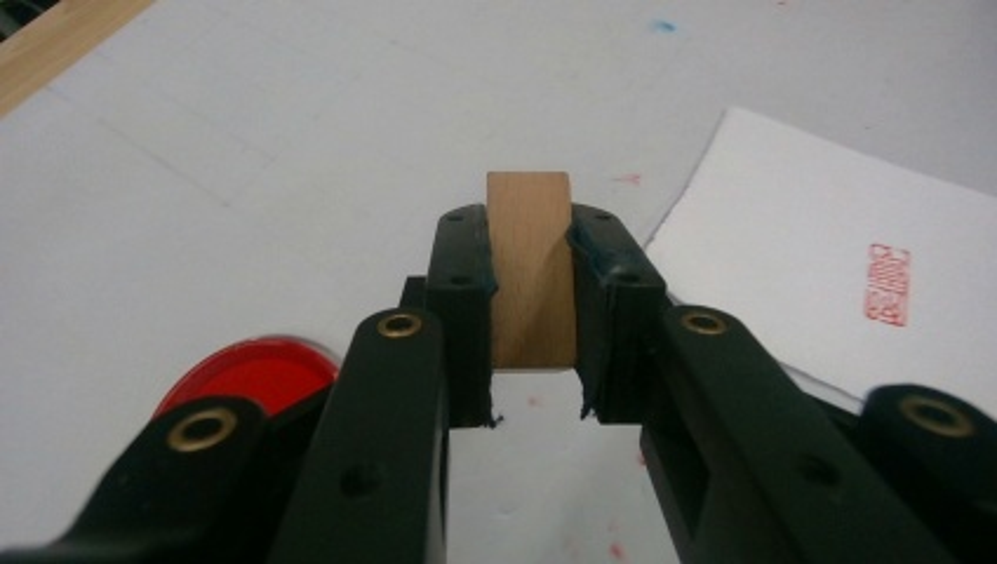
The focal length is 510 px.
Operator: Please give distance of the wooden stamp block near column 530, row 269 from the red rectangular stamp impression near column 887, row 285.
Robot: 6.3 inches
